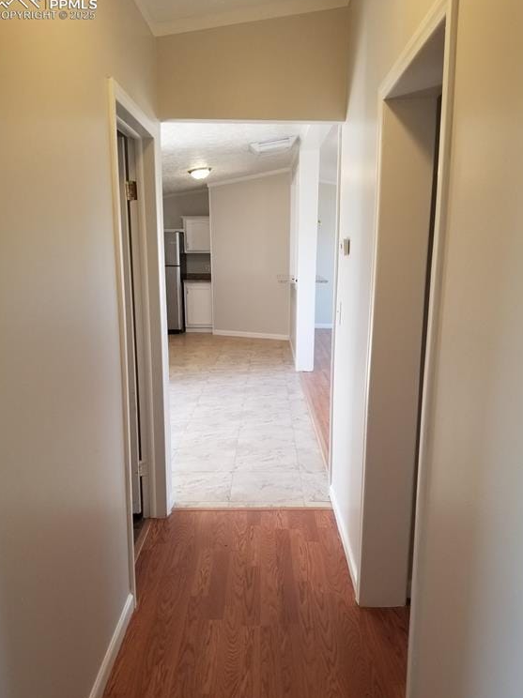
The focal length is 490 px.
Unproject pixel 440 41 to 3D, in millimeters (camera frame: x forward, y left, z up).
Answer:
(1196, -435, 746)

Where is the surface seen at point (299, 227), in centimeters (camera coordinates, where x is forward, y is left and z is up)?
(544, -41, 134)

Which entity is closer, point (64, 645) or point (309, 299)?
point (64, 645)

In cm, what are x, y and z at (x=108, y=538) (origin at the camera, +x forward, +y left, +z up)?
(169, 53, -65)

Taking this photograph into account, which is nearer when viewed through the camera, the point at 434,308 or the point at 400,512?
the point at 434,308

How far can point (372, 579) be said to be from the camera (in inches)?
79.7

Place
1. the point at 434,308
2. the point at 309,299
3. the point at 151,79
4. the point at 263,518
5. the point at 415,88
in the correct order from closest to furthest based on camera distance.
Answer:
the point at 434,308 < the point at 415,88 < the point at 151,79 < the point at 263,518 < the point at 309,299

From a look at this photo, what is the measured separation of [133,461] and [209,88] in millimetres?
1895

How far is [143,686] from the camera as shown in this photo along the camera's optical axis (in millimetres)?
1668

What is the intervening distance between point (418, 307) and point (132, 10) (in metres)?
1.59

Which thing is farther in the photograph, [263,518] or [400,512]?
[263,518]

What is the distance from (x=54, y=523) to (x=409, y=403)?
1278mm

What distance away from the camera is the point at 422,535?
1.25 m

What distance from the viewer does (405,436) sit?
1.90 metres

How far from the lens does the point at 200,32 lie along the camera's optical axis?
2325mm

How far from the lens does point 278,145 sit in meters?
5.36

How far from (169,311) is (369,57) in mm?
6724

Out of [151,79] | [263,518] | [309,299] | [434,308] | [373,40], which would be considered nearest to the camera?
[434,308]

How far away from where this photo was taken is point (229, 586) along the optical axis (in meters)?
2.16

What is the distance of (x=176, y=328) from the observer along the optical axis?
8305 mm

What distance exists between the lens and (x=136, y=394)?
8.23 feet

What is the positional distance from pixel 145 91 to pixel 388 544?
7.10ft

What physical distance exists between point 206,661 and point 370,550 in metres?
0.74
